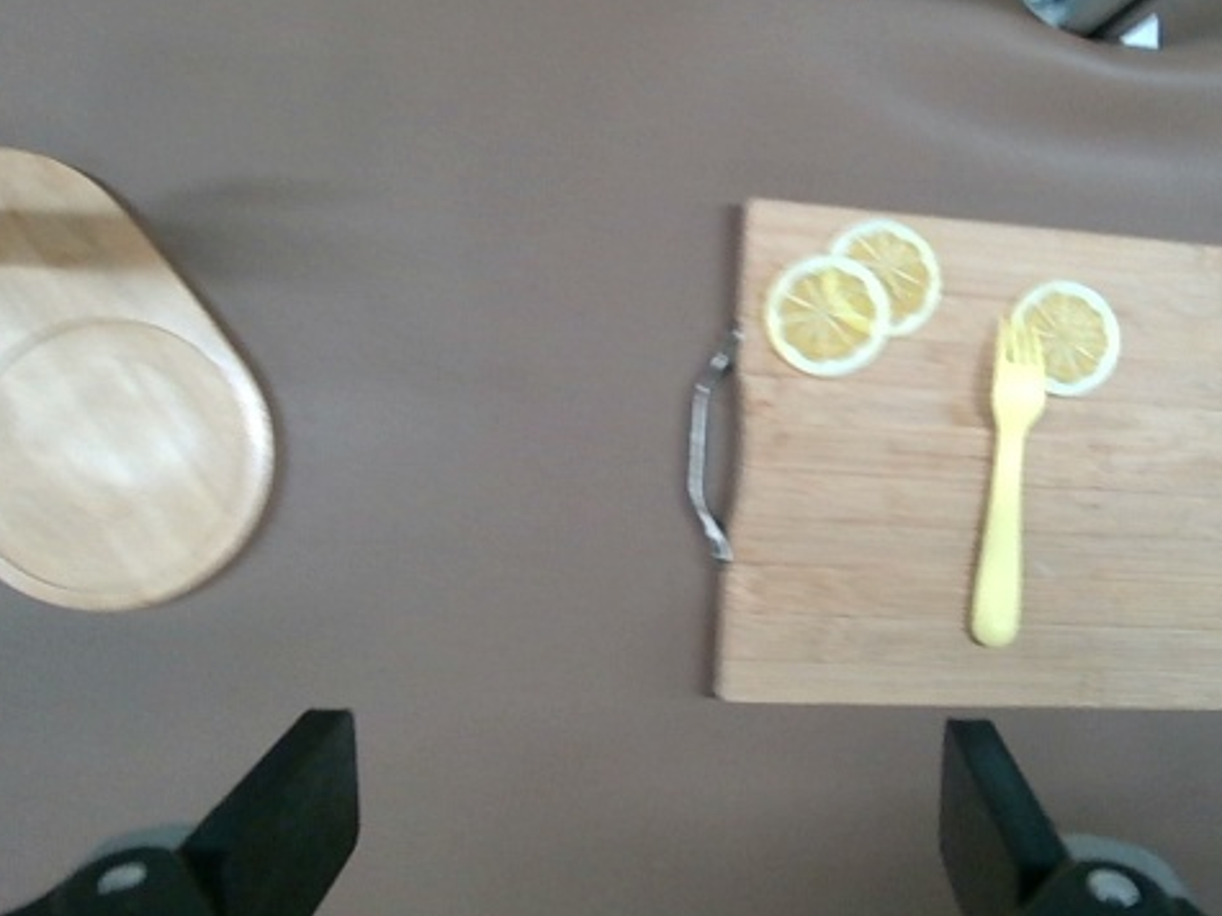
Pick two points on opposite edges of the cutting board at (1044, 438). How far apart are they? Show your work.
True size ~ 23.7 cm
Endpoints: (1029, 704), (1056, 229)
Apparent size = sqrt((1056 - 1029)**2 + (704 - 229)**2) = 476 px
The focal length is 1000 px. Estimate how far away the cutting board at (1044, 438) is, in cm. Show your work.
Depth = focal length * true size / apparent size = 1000 * 23.7 / 476 = 49.8 cm
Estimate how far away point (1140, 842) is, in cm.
50.7
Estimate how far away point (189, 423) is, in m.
0.441
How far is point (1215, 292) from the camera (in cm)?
51.5
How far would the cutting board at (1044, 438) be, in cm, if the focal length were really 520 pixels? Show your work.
Depth = focal length * true size / apparent size = 520 * 23.7 / 476 = 25.9 cm
